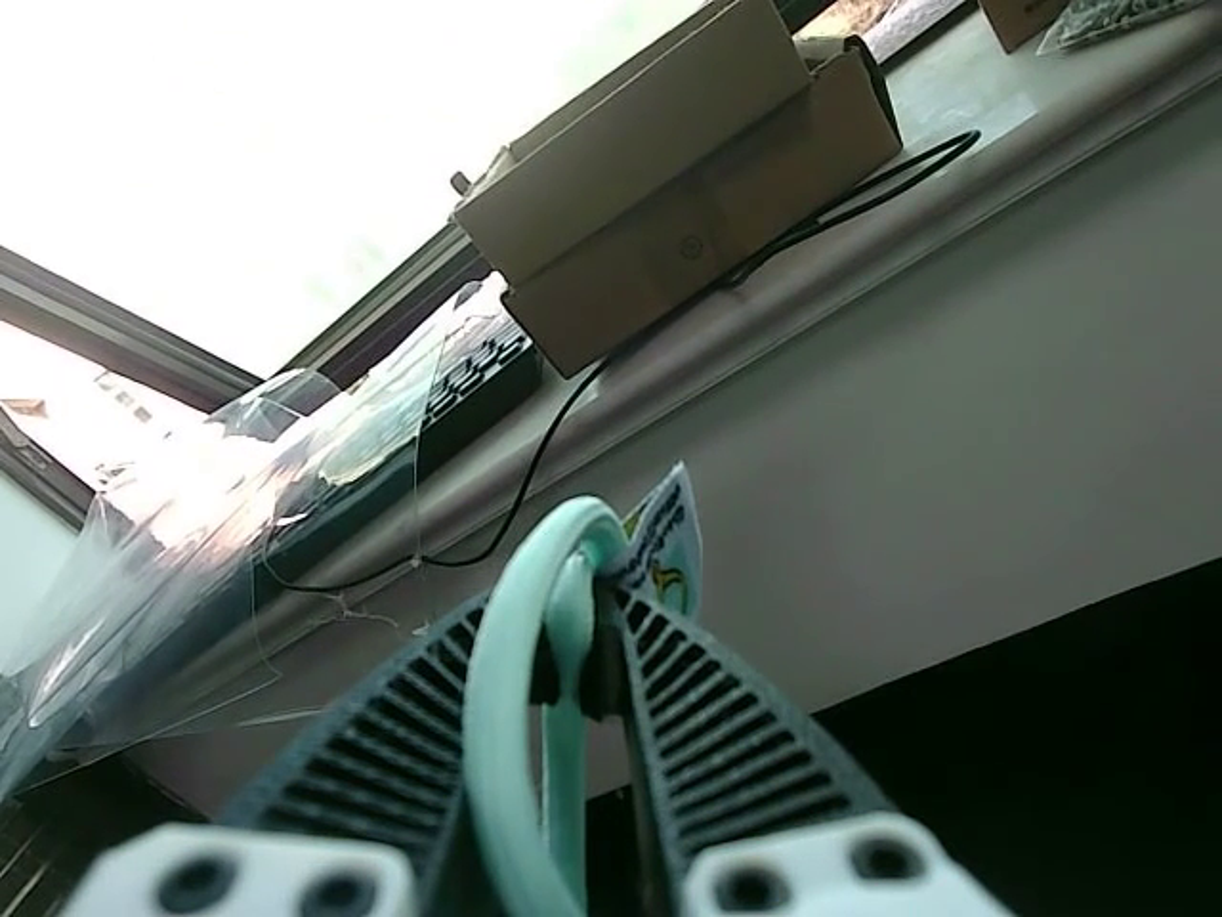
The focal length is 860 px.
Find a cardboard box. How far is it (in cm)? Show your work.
Location: (799, 157)
Opposite edges: (543, 350), (880, 77)
Apparent size = √((880 − 543)² + (350 − 77)²) = 434 px
Real size ≈ 18.1 cm
Depth = focal length × real size / apparent size = 860 × 18.1 / 434 = 35.9 cm
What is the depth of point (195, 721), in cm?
50.0
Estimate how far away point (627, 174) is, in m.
0.356
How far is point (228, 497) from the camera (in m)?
0.570
